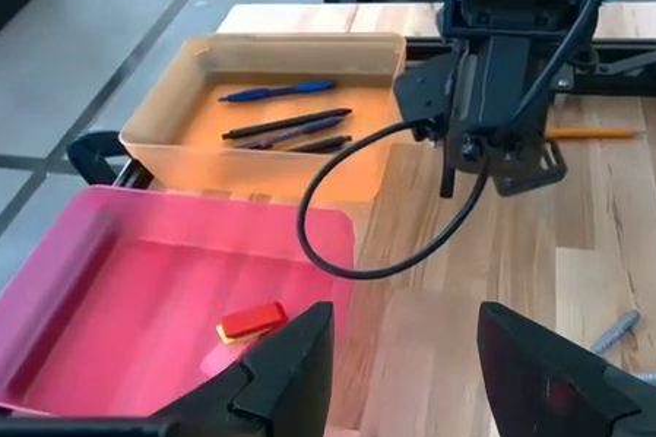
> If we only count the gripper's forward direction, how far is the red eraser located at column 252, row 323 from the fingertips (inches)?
~8.9 in.
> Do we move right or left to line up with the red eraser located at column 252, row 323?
Left.
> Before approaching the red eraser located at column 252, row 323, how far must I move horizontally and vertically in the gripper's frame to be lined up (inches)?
4.1 in left and 5.0 in down.
